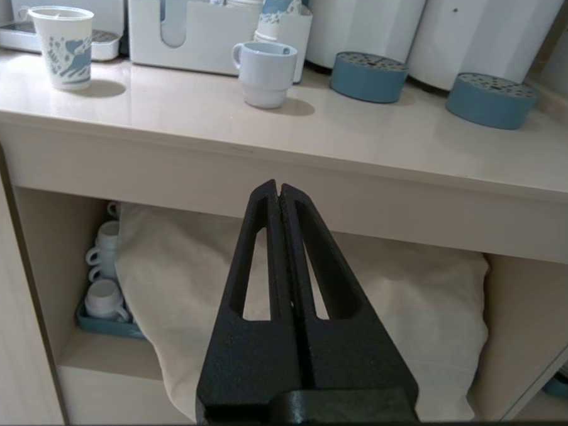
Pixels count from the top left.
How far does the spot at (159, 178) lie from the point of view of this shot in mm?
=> 486 millimetres
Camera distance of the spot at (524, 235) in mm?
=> 539 millimetres
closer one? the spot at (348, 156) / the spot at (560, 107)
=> the spot at (348, 156)
